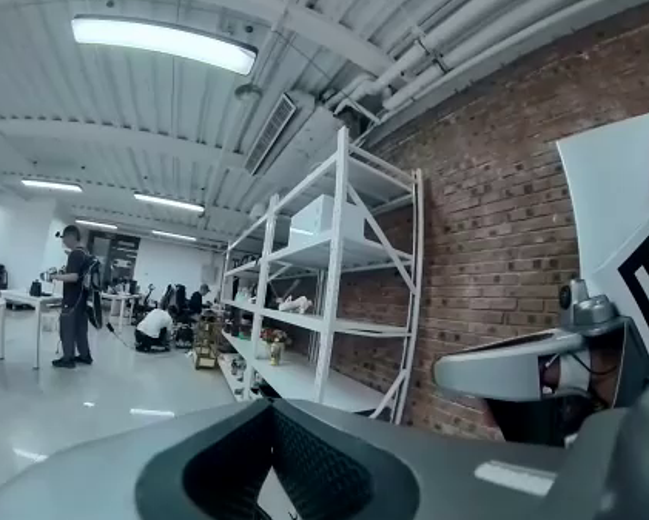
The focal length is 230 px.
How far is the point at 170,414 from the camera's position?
135.9 centimetres

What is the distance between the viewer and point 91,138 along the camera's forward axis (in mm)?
1743

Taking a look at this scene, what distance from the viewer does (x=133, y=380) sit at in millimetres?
1695

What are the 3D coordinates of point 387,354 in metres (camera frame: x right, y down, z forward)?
(0.429, 0.600, 1.460)

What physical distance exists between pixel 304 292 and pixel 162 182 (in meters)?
3.211

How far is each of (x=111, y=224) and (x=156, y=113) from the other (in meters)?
3.437

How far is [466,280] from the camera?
1176mm

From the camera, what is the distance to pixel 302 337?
2238 mm

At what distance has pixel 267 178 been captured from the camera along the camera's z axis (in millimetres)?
2759

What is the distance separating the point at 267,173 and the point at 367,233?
1.509 meters

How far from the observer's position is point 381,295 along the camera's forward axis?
1.625 metres

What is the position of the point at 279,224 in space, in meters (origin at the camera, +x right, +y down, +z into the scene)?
(-0.435, -0.359, 2.287)

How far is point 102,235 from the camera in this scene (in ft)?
12.152

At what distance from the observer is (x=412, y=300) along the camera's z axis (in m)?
1.302

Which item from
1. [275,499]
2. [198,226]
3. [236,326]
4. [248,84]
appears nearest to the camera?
[275,499]

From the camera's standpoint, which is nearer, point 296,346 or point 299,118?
point 299,118

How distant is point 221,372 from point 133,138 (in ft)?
10.529

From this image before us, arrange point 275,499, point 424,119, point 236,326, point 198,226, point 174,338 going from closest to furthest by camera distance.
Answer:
point 275,499
point 424,119
point 236,326
point 174,338
point 198,226

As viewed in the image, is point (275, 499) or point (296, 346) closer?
point (275, 499)

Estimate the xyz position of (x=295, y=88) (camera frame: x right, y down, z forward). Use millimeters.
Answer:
(-191, -1517, 1847)

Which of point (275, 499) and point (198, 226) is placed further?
point (198, 226)

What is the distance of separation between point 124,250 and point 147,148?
3093 mm

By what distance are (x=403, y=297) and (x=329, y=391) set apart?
736 mm
